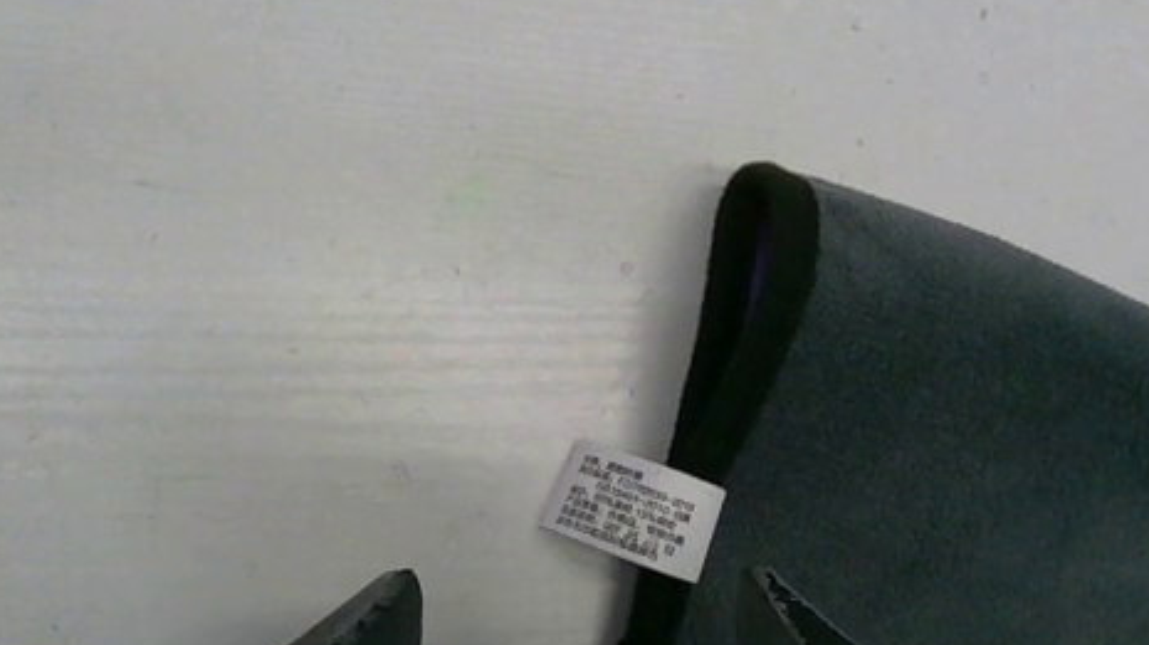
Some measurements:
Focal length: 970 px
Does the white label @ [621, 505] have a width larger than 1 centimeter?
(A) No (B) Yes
B
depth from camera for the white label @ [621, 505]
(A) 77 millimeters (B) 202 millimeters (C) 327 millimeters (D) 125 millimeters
B
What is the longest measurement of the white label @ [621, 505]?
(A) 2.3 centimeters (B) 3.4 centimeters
B
